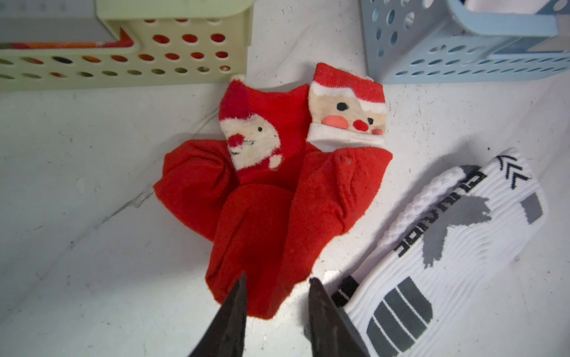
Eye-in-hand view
The surface at 72,112 is at a depth of 146 millimetres.
The surface at 476,315 is at a depth of 180 millimetres.
The surface at 260,286 is at a depth of 110 millimetres.
The surface at 458,174 is at a depth of 168 millimetres.
The surface at 372,104 is at a depth of 170 millimetres.
The surface at 70,303 is at a depth of 138 millimetres.
The surface at 130,179 appears at a camera distance of 148 millimetres.
The segment joining the surface at 372,104 and the surface at 70,303 has a length of 265 millimetres.
